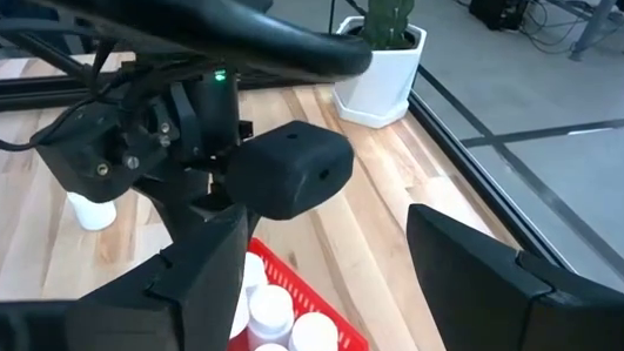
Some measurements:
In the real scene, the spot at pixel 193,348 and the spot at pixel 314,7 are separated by 3.403m, point to point.
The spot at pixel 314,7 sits 3.150m from the camera.
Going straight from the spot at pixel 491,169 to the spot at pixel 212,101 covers 1.932m.
